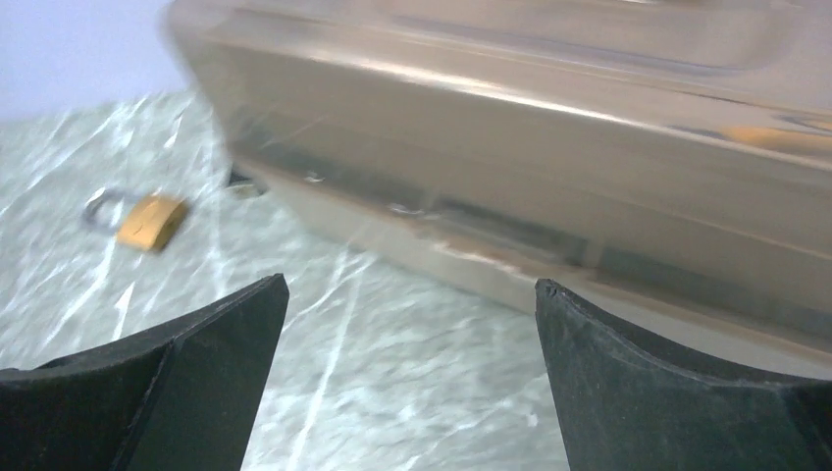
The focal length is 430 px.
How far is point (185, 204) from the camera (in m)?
0.43
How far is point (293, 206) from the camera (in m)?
0.36
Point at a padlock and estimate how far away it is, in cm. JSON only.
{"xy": [151, 223], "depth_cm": 40.7}
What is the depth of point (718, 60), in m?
0.16
